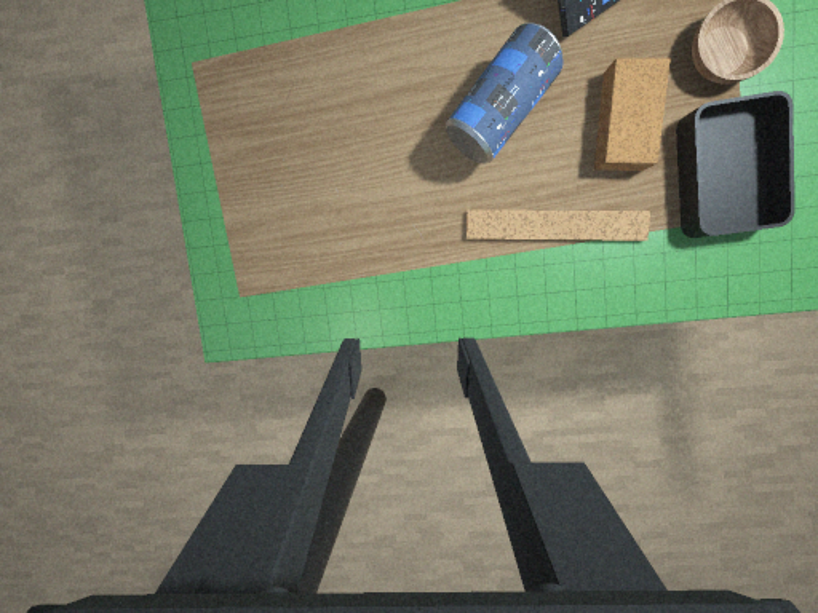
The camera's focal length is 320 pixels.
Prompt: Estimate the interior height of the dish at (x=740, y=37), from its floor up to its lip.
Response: 0.8 in.

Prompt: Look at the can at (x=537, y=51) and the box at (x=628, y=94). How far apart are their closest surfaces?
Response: 2.3 in.

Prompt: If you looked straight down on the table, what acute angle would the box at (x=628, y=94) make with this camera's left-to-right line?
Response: 88°.

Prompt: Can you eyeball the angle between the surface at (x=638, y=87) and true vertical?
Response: 90°.

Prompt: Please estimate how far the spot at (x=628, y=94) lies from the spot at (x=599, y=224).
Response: 5.4 in.

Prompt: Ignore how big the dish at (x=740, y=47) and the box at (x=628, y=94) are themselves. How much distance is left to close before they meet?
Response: 1.2 in.

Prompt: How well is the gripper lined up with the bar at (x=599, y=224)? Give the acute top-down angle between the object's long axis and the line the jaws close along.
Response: 1°.

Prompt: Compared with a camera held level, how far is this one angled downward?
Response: 83°.

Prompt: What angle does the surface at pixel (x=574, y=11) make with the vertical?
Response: 51°.

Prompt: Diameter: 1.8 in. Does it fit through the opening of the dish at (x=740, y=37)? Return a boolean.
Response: True

